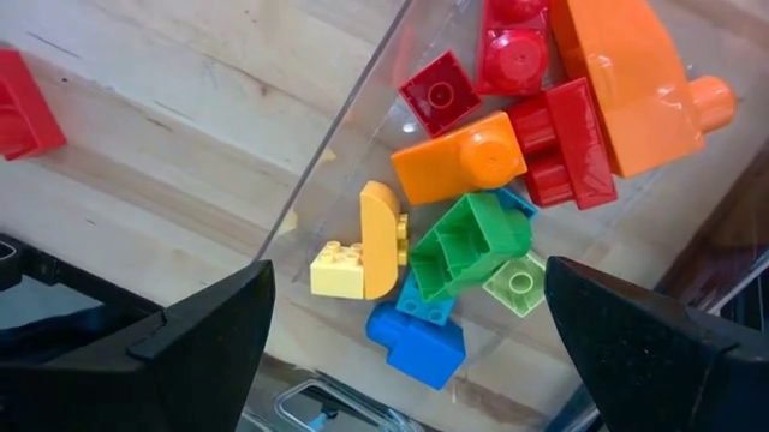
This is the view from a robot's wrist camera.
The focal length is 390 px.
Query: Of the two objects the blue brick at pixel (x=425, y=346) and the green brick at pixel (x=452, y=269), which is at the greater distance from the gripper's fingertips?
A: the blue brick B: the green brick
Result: A
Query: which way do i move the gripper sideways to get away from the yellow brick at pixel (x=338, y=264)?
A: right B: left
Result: A
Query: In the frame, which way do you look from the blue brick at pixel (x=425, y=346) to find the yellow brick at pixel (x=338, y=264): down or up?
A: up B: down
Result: A
